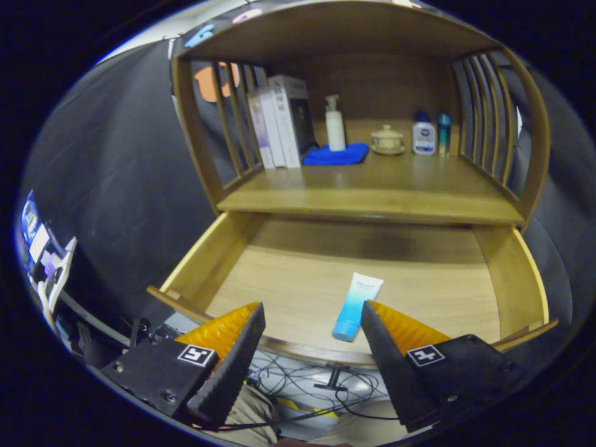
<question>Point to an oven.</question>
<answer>I'd need a view that shows the oven, and this one doesn't.</answer>
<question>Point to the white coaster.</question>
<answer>I don't see any white coaster in this image.</answer>
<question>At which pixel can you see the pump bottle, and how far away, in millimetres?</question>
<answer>(336, 124), 451 mm</answer>
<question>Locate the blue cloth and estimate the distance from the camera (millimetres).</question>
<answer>(336, 154), 436 mm</answer>
